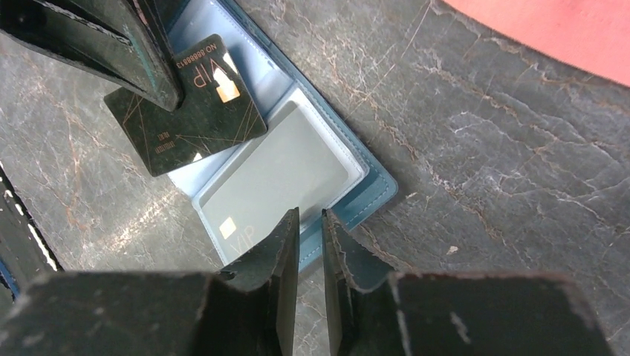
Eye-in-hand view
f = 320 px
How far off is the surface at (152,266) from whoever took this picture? 22.6 centimeters
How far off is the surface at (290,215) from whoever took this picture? 13.2 centimeters
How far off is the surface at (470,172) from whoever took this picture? 14.9 centimeters
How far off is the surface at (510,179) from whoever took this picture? 14.4 centimeters
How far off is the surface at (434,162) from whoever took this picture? 15.3 centimeters
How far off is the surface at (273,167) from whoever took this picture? 16.9 centimeters
